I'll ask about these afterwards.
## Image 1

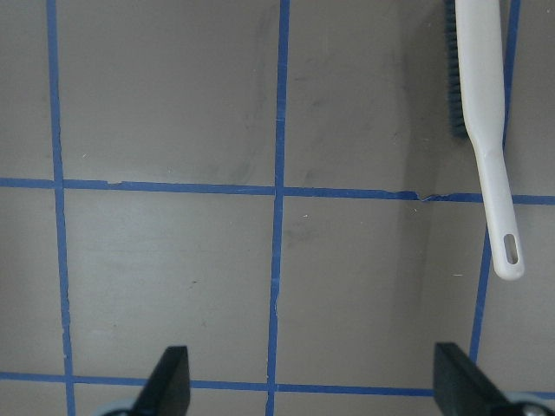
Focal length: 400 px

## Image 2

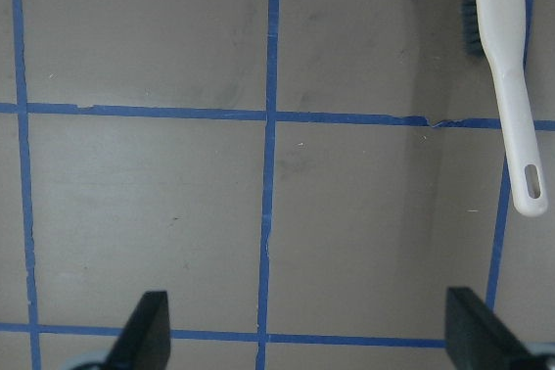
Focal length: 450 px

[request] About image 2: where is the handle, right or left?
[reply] right
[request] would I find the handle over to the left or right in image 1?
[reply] right
